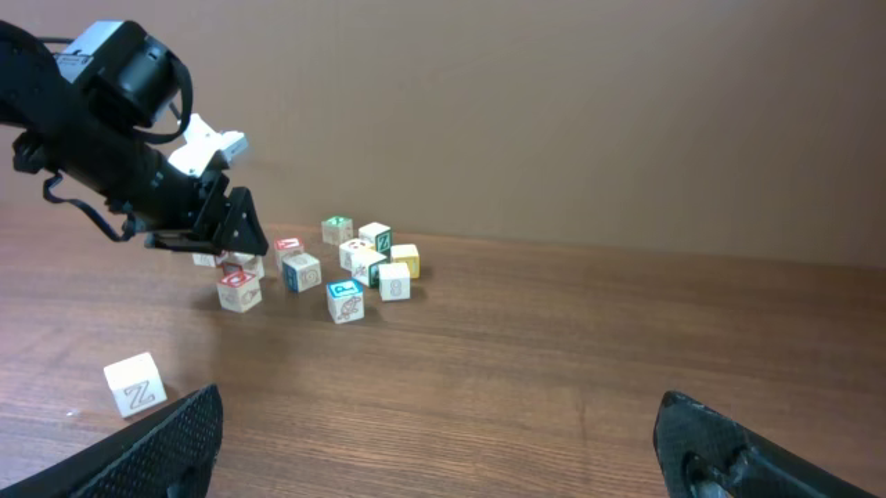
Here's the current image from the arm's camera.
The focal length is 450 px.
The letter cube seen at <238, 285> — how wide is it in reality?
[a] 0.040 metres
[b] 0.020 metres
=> a
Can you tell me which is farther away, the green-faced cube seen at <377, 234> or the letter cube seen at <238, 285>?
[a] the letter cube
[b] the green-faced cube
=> b
